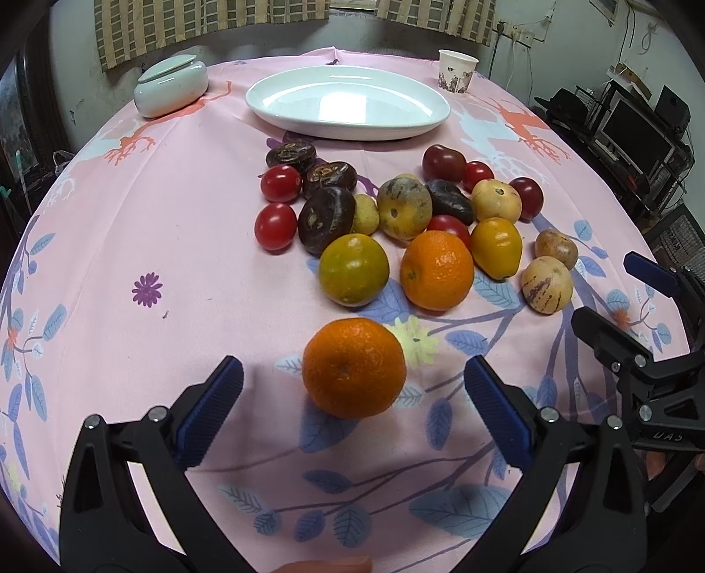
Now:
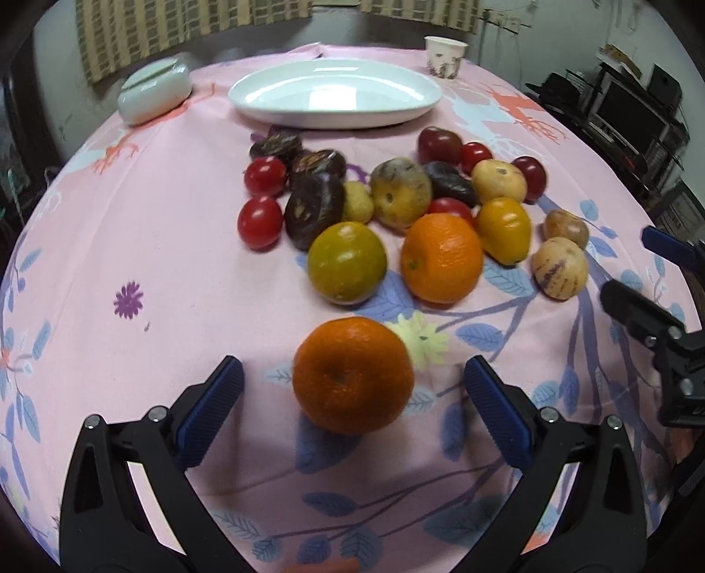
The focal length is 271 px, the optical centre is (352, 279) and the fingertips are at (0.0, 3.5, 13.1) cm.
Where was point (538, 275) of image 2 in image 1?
[525, 290]
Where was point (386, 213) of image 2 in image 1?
[390, 226]
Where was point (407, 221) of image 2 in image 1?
[408, 235]
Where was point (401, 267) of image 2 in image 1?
[400, 276]
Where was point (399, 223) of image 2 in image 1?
[402, 236]
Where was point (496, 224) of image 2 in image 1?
[489, 242]
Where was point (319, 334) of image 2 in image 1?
[327, 330]
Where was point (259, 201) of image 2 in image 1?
[276, 207]
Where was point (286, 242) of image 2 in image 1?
[298, 246]
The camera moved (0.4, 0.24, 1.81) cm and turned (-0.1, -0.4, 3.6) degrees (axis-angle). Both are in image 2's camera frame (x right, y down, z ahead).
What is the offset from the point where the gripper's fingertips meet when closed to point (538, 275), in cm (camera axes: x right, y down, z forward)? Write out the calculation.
In image 1: (525, 290)
Lens distortion: too large to triangulate
Estimated depth ~ 14.5 cm
Right of the camera ~ 12.0 cm
Down from the camera ~ -0.3 cm
From the fingertips = (right, down, depth) - fingertips = (12.0, -0.3, 14.5) - (0.0, 3.5, 13.1) = (12.0, -3.8, 1.4) cm
Is that point where the fingertips would close? no
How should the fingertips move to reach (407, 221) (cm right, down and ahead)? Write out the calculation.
In image 1: (408, 235)
Lens distortion: small
Corrected for the turn = (408, 235) rotated by (0.1, 0.4, -3.6) degrees = (407, 231)
Disparity in y = 231 - 221 = 10 px
Pixels from centre = 231 - 279 = -48 px
Depth = (focal length * move down - pixels from centre * move ahead) / disparity = (271 * 0.24 - (-48) * 1.81) / 10 = (65.04 - (-86.88)) / 10 = 151.92 / 10 = 15.2 cm
Right of the camera = (x - centre x) * depth / focal length = (407 - 352) * 15.2 / 271 = 3.1 cm
Down from the camera = (y - centre y) * depth / focal length = (221 - 279) * 15.2 / 271 = -3.3 cm
From the fingertips = (right, down, depth) - fingertips = (3.1, -3.3, 15.2) - (0.0, 3.5, 13.1) = (3.1, -6.8, 2.1) cm
Is that point where the fingertips would close? no
